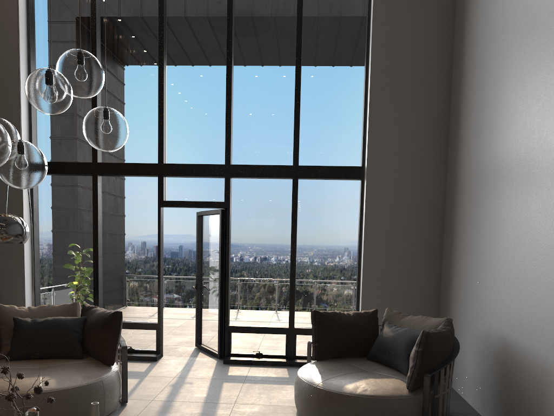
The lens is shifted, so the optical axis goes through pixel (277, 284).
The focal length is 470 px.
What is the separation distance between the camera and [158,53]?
5891 millimetres

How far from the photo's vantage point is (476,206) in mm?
4649

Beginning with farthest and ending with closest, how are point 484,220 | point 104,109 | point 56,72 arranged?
point 484,220, point 104,109, point 56,72

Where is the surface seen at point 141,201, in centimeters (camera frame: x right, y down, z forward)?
(-177, -109, 617)

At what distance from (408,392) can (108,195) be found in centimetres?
453

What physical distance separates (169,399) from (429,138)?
13.7 feet

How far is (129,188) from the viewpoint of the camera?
616cm

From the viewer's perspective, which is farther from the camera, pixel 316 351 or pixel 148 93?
pixel 148 93

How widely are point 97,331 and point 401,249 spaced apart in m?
3.58

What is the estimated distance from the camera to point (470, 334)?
186 inches

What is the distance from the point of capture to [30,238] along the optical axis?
6.16 meters

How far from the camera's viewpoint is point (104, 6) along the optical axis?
5.98m

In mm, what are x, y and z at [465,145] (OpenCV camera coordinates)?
(2003, -1477, 5031)

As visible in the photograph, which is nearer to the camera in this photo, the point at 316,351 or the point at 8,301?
the point at 316,351

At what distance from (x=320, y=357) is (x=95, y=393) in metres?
2.08

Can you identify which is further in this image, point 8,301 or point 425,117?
point 8,301

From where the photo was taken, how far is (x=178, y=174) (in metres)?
6.00

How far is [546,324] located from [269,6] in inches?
195

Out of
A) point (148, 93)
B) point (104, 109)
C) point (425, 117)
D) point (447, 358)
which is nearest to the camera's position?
point (104, 109)

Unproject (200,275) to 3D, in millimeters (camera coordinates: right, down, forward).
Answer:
(-1096, -140, 6825)

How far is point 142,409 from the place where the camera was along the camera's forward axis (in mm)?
4327

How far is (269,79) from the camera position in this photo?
595 cm

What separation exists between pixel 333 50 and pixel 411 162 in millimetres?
1725
